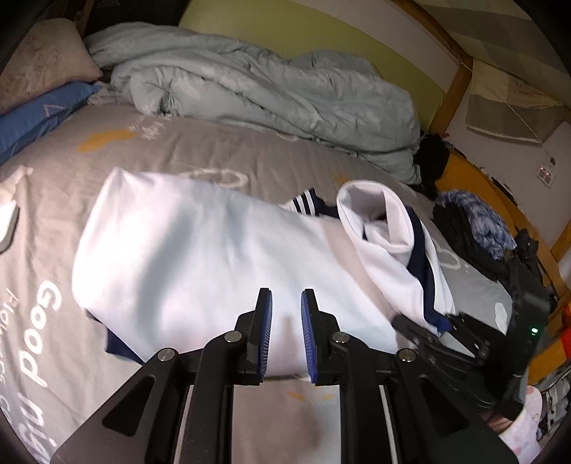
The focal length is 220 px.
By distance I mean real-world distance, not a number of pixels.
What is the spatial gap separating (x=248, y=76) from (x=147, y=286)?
58.3 cm

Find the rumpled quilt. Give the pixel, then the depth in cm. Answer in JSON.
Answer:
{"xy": [268, 93], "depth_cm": 49.2}

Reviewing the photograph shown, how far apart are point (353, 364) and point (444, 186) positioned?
3.476 ft

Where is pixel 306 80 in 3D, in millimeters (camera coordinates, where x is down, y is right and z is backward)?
(-495, 72, -558)

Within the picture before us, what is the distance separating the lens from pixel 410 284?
0.587 ft

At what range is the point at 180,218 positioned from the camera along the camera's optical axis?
0.163m

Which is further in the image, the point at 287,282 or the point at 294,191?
the point at 294,191

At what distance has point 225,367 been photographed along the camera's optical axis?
0.061 m

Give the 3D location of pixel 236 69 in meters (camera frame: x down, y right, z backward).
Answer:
(-0.462, -0.129, -0.458)

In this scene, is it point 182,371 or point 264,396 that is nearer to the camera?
point 182,371

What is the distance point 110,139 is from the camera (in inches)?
12.26

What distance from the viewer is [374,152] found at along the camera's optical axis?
66.3 cm

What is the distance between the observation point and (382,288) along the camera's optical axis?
7.59 inches

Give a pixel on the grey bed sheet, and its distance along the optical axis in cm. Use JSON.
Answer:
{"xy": [214, 150], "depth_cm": 41.6}

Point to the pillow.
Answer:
(39, 61)

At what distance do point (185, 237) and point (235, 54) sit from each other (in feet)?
2.280

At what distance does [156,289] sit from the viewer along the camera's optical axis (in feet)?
0.424

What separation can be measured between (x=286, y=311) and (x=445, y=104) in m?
1.488

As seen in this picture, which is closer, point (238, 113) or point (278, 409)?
point (278, 409)

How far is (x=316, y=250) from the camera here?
23.7 centimetres
